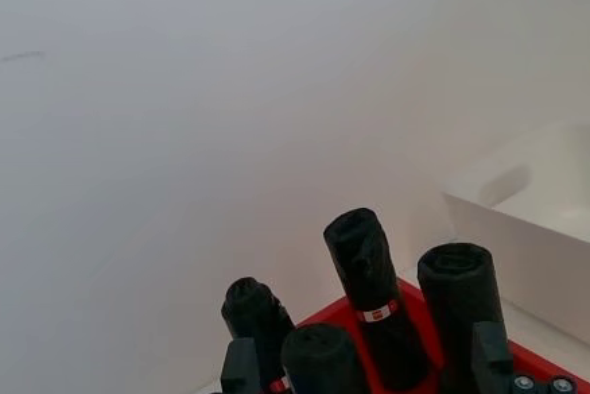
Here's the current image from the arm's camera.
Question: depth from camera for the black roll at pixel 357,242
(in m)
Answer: The black roll at pixel 357,242 sits about 0.392 m away.

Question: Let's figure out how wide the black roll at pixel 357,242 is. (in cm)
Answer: Looks like 3.8 cm.

